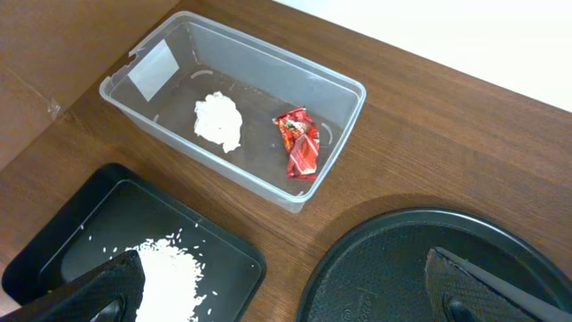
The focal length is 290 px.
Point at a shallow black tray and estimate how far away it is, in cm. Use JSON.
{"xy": [120, 211], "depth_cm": 40.1}
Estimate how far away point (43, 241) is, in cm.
36.0
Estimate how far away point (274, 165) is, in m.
0.434
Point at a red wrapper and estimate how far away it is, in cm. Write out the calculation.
Location: (298, 129)
Edges: (292, 110), (309, 179)
Apparent size = sqrt((309 - 292)**2 + (179 - 110)**2) = 71 px
True size ~ 10.9 cm
Distance = focal length * true size / apparent size = 290 * 10.9 / 71 = 44.5 cm
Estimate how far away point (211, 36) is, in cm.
44.9
